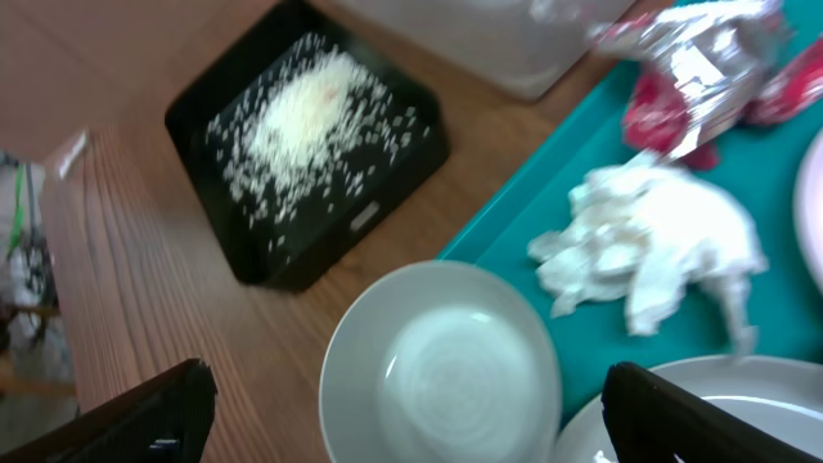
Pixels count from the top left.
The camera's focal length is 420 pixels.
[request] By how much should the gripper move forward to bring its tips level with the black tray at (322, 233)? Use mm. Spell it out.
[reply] one hundred seventy-three millimetres
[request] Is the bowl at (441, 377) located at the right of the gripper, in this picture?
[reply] yes
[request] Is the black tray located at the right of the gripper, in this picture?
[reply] no
